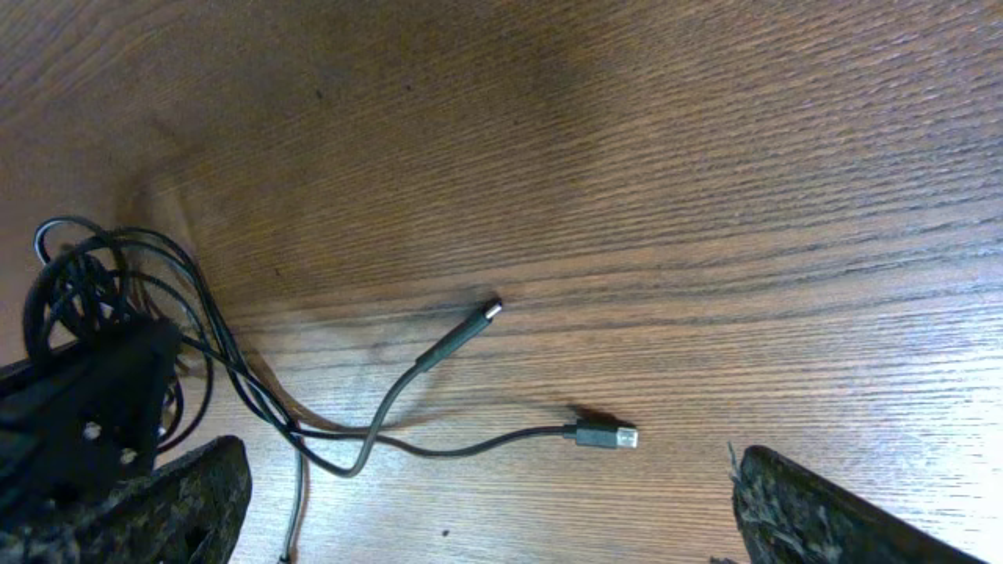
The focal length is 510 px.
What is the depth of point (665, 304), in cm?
17.1
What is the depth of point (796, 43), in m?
0.134
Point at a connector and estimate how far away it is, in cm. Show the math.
Location: (604, 436)
Opposite edges: (564, 431), (637, 437)
Span in pixels = √((637 - 564)² + (437 - 431)²) = 73 px
Physical span ≈ 2.8 cm
Depth = focal length × physical span / span in pixels = 510 × 2.8 / 73 = 19.6 cm
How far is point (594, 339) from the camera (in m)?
0.186
